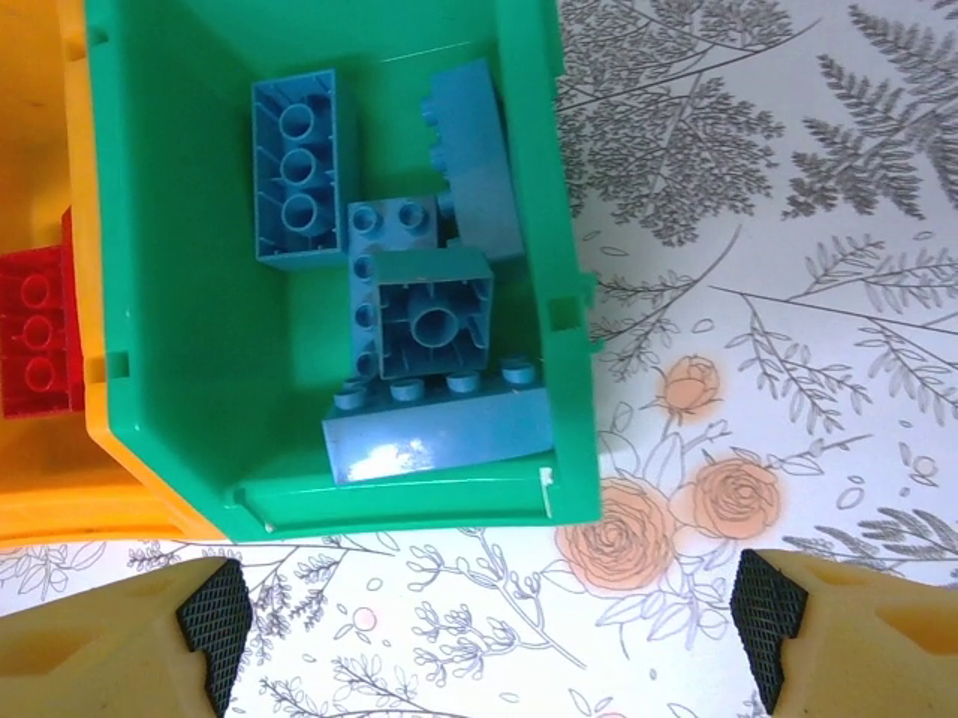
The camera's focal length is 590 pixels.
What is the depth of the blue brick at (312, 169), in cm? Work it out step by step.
Physical span: about 3.5 cm
Edges: (255, 171), (357, 169)
Span in pixels = sqrt((357 - 255)^2 + (171 - 169)^2) = 102 px
Distance from the camera = focal length * physical span / span in pixels = 590 * 3.5 / 102 = 20.2 cm
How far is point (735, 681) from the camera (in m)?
0.19
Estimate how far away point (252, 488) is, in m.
0.17
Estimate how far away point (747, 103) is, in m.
0.19
